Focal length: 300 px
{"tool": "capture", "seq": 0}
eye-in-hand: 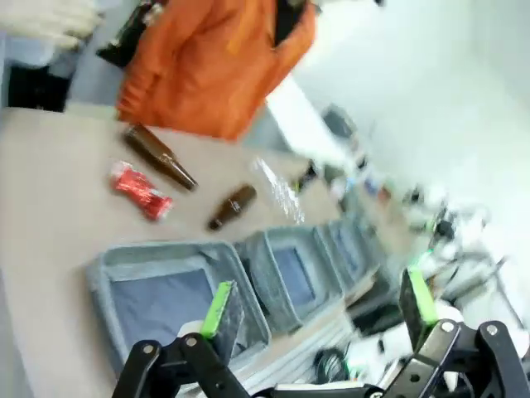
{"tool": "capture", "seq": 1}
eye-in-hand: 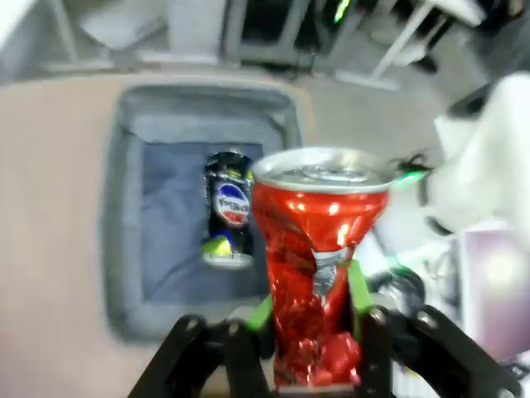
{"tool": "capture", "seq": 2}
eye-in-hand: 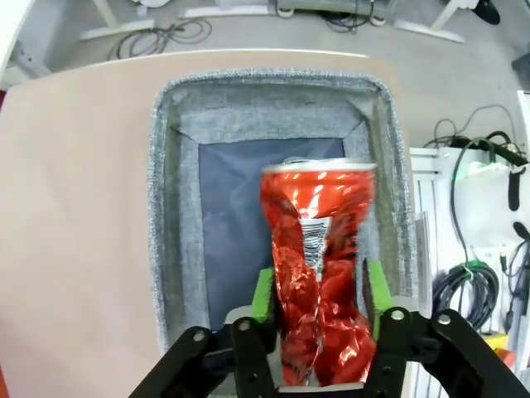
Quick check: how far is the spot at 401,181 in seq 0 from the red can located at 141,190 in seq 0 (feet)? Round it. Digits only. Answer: 10
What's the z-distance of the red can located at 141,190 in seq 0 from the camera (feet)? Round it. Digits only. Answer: 2
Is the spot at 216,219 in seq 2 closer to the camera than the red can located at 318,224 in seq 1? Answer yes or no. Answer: no
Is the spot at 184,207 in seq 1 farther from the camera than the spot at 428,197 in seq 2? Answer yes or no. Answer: no
